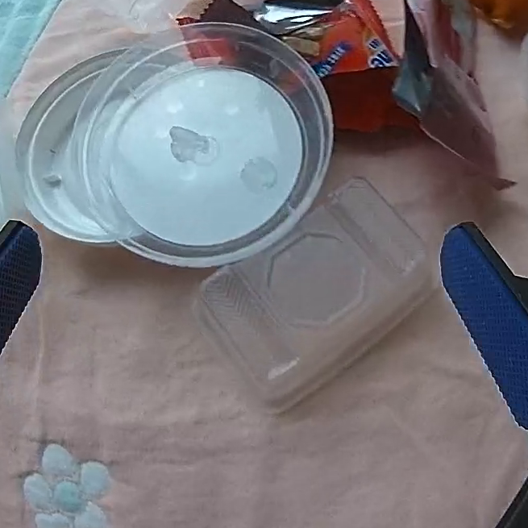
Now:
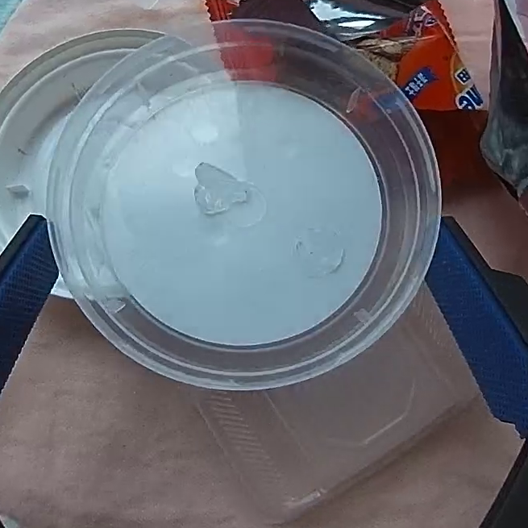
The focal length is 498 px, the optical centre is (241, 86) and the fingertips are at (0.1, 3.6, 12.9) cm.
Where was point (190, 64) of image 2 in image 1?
[157, 62]
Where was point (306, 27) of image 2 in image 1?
[238, 24]
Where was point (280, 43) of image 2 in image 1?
[217, 36]
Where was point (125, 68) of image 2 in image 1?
[111, 72]
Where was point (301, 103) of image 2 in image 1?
[238, 77]
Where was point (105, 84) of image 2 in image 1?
[99, 87]
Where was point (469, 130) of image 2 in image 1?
[387, 85]
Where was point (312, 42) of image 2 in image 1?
[242, 33]
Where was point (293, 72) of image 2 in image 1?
[230, 56]
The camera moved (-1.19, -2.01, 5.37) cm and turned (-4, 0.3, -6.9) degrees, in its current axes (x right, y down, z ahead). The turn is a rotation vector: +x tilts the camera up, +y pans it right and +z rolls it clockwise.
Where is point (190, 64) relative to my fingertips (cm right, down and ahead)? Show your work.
Match in image 1: (157, 62)
Lens distortion: small
Corrected for the turn = (157, 62) rotated by (4, -0.3, 6.9) degrees = (159, 17)
Disparity in y = 17 − 64 = -47 px
Pixels from centre = 17 − 86 = -69 px
Depth = (focal length × move down − pixels from centre × move ahead) ÷ disparity = (498 × (-2.01) − (-69) × 5.37) ÷ (-47) = (-1000.98 − (-370.53)) ÷ (-47) = -630.45 ÷ (-47) = 13.4 cm
Right of the camera = (x − centre x) × depth ÷ focal length = (190 − 241) × 13.4 ÷ 498 = -1.4 cm
Down from the camera = (y − centre y) × depth ÷ focal length = (64 − 86) × 13.4 ÷ 498 = -0.6 cm
From the fingertips = (right, down, depth) − fingertips = (-1.4, -0.6, 13.4) − (0.1, 3.6, 12.9) = (-1.5, -4.2, 0.5) cm
Would the fingertips close on that exact spot? no
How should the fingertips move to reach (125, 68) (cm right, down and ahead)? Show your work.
Match in image 1: (111, 72)
Lens distortion: small
Corrected for the turn = (111, 72) rotated by (4, -0.3, 6.9) degrees = (112, 21)
Disparity in y = 21 − 68 = -47 px
Pixels from centre = 21 − 86 = -65 px
Depth = (focal length × move down − pixels from centre × move ahead) ÷ disparity = (498 × (-2.01) − (-65) × 5.37) ÷ (-47) = (-1000.98 − (-349.05)) ÷ (-47) = -651.93 ÷ (-47) = 13.9 cm
Right of the camera = (x − centre x) × depth ÷ focal length = (125 − 241) × 13.9 ÷ 498 = -3.2 cm
Down from the camera = (y − centre y) × depth ÷ focal length = (68 − 86) × 13.9 ÷ 498 = -0.5 cm
From the fingertips = (right, down, depth) − fingertips = (-3.2, -0.5, 13.9) − (0.1, 3.6, 12.9) = (-3.3, -4.1, 1.0) cm
Would the fingertips close on that exact spot? no
